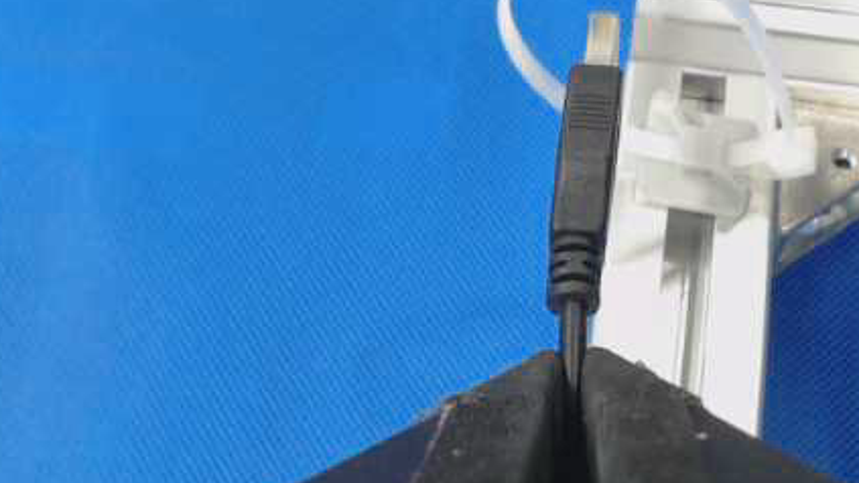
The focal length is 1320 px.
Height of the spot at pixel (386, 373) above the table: 0.0cm
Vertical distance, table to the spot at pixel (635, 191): 3.1cm
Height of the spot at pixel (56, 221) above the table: 0.0cm
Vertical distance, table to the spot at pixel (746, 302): 2.8cm
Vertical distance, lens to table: 22.5cm
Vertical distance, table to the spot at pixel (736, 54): 2.9cm
